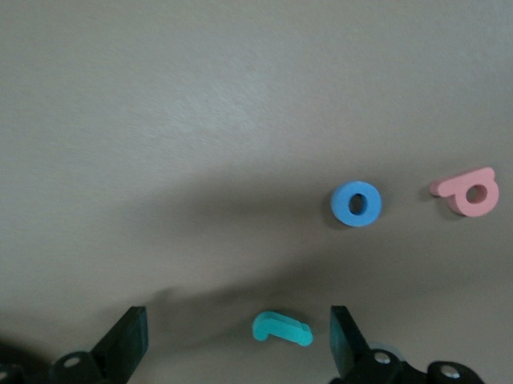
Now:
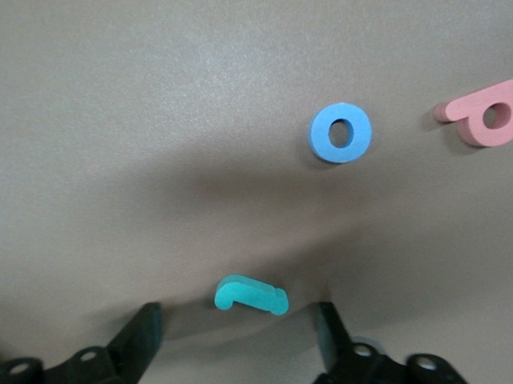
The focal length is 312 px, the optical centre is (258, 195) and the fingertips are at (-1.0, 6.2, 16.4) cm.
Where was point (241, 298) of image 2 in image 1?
[275, 331]
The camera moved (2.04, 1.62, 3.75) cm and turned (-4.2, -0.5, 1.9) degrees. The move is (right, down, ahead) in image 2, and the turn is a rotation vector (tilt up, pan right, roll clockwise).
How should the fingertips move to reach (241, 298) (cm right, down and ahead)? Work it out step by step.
Same point in image 1: (275, 331)
Lens distortion: small
Without the rotation = (275, 331) rotated by (4.2, 0.5, -1.9) degrees = (281, 304)
Disparity in x = 281 - 241 = 40 px
Pixels from centre = 281 - 258 = 23 px
Depth = (focal length × move right - pixels from centre × move ahead) / disparity = (312 × 2.04 - 23 × 3.75) / 40 = (636.48 - 86.25) / 40 = 550.23 / 40 = 13.8 cm
Right of the camera = (x - centre x) × depth / focal length = (241 - 258) × 13.8 / 312 = -0.8 cm
Down from the camera = (y - centre y) × depth / focal length = (298 - 195) × 13.8 / 312 = 4.6 cm
From the fingertips = (right, down, depth) - fingertips = (-0.8, 4.6, 13.8) - (-1.0, 6.2, 16.4) = (0.2, -1.6, -2.6) cm
Between the fingers? no
